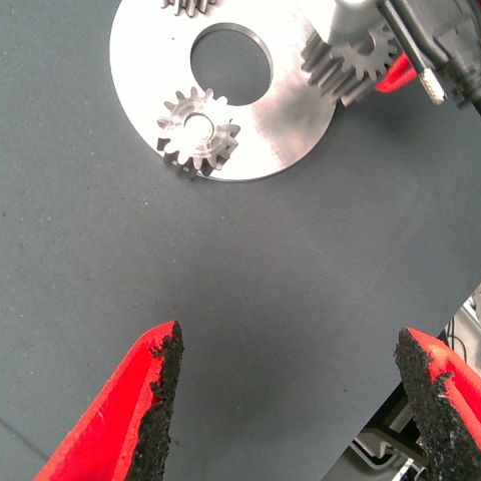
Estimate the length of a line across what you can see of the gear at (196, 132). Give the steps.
Real span ≈ 4.0 cm
Endpoints: (178, 166), (215, 99)
Apparent span = √((215 − 178)² + (166 − 99)²) = 77 px
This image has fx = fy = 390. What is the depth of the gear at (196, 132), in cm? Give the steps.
Distance = focal length × real span / apparent span = 390 × 4.0 / 77 = 20.3 cm
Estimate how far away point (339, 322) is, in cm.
24.7
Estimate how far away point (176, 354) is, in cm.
8.9
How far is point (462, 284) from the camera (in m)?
0.273
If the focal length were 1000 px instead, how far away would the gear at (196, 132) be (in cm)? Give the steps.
Distance = focal length × real span / apparent span = 1000 × 4.0 / 77 = 51.9 cm
